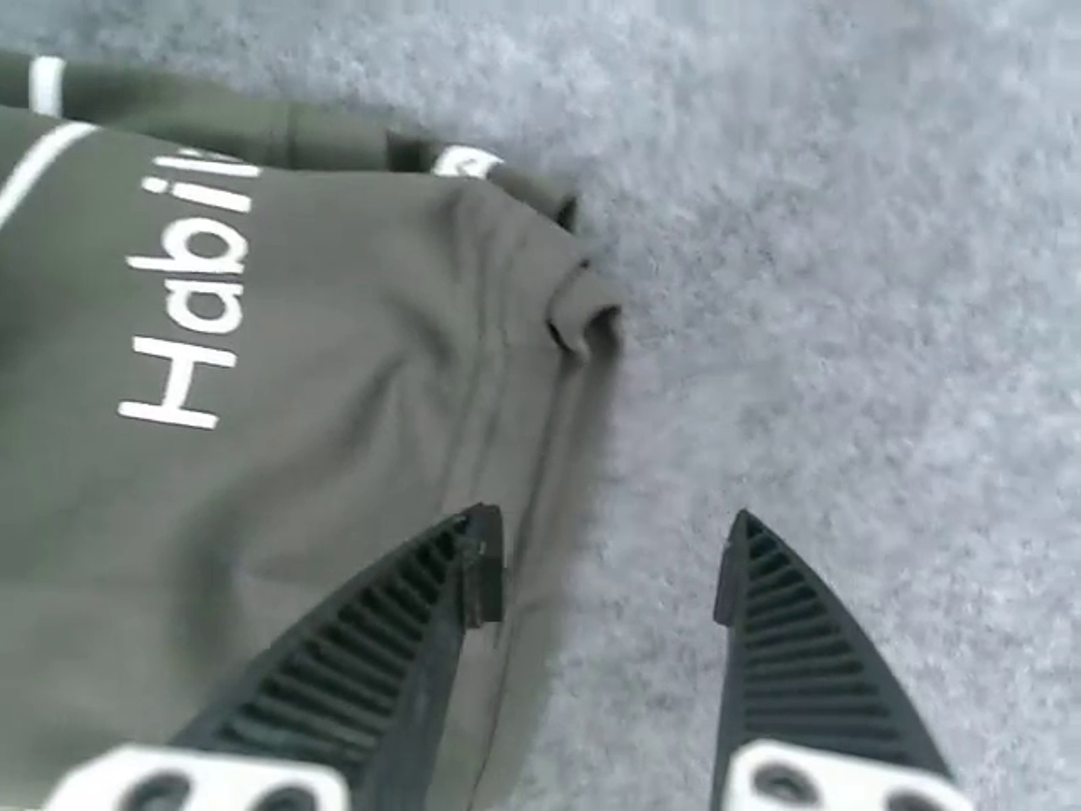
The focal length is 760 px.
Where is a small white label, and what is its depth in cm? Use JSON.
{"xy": [465, 164], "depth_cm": 16.8}
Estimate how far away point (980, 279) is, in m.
0.191
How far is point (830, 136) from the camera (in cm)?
18.0
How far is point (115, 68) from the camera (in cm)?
16.0
